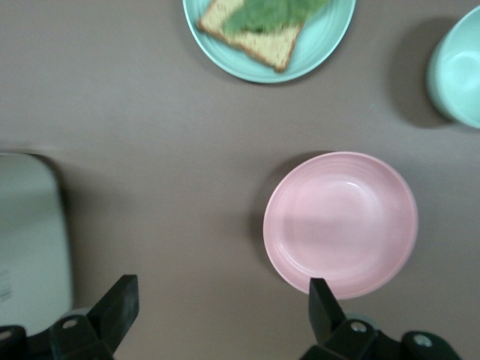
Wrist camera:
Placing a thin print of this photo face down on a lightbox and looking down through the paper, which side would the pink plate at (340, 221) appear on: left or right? Left
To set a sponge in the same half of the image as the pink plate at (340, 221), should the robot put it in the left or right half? Right
